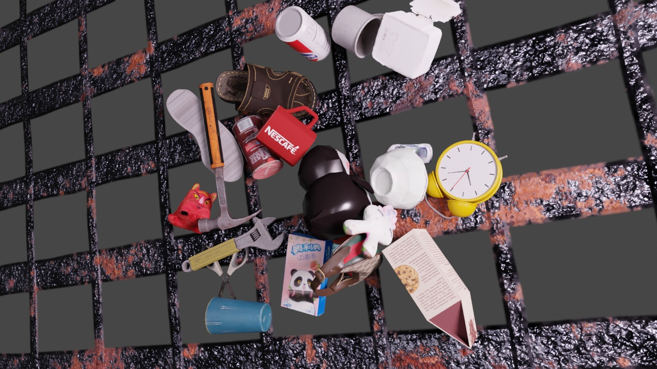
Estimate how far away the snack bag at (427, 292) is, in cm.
82.1
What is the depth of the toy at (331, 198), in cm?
89.3
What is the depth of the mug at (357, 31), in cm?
93.9
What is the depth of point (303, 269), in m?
0.936
